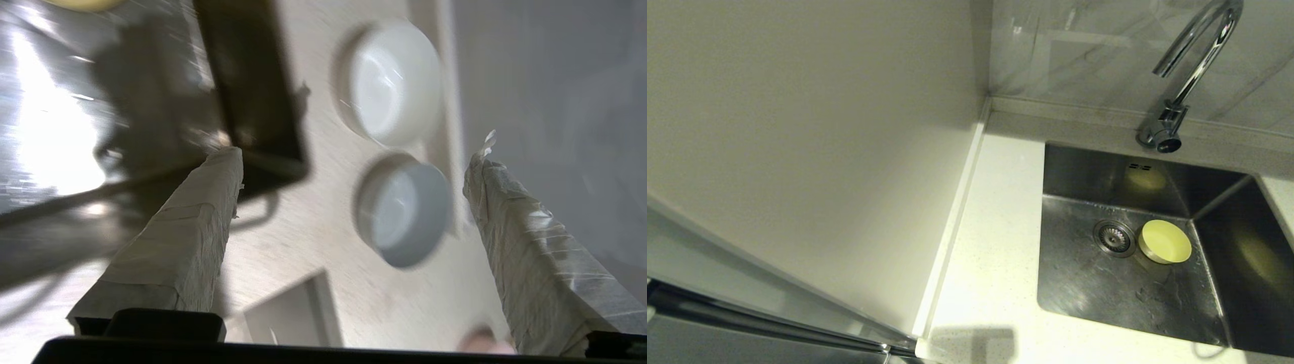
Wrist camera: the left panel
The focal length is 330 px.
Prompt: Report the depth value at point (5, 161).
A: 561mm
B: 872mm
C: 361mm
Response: C

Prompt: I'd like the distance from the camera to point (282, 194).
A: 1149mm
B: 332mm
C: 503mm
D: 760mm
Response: B

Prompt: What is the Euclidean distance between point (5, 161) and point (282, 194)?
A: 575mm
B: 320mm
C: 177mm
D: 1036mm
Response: B

